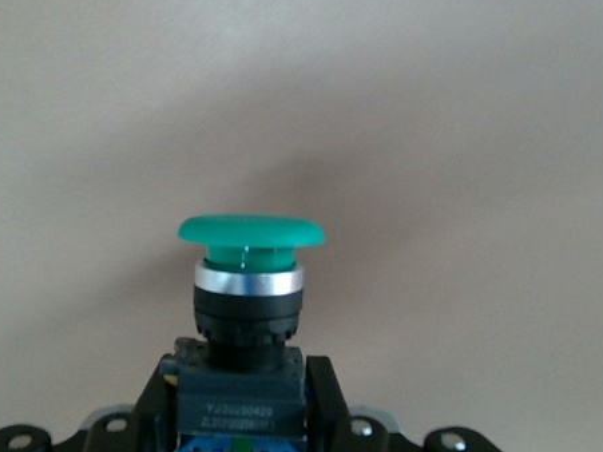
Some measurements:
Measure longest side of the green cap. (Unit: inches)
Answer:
1.3 in.
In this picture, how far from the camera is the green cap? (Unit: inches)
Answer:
5.3 in.
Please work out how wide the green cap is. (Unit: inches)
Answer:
0.6 in.
